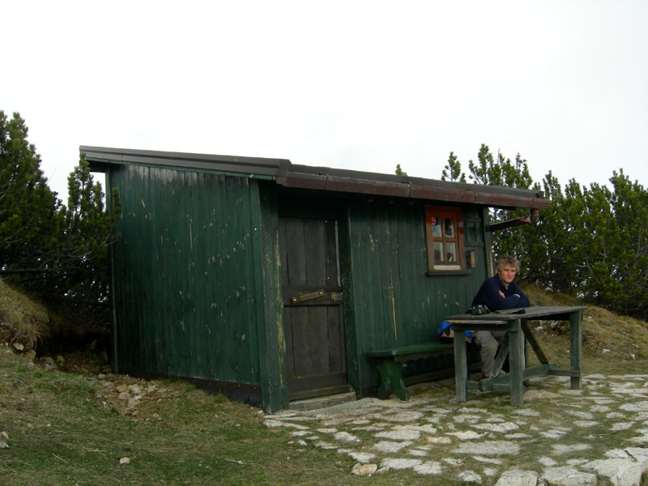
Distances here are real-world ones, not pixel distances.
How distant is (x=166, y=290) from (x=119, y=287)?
1.26 m

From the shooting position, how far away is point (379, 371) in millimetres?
7145

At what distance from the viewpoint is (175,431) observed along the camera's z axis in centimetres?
545

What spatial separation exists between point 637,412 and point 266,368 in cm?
343

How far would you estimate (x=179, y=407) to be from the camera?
21.1 feet

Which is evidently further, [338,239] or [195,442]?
[338,239]

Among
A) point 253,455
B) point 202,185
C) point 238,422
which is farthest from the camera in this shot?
point 202,185

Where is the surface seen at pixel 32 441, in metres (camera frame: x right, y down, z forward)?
(-2.03, 1.39, 4.41)

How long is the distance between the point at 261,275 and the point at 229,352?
39.4 inches

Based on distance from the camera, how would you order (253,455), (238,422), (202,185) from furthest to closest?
(202,185)
(238,422)
(253,455)

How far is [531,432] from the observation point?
502cm

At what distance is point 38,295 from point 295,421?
4.93 meters

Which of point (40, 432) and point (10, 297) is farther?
point (10, 297)

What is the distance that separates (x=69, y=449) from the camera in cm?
438

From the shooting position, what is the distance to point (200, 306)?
23.1 ft

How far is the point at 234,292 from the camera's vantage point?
661cm

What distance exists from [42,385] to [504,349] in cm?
458

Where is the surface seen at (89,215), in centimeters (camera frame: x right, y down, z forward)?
(-301, -36, 814)

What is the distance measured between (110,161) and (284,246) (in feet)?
9.59

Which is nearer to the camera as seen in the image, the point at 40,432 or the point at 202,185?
the point at 40,432

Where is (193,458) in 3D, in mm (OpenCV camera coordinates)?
(-931, 1540, 4535)

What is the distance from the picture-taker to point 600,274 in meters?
12.7

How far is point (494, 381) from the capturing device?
646 centimetres
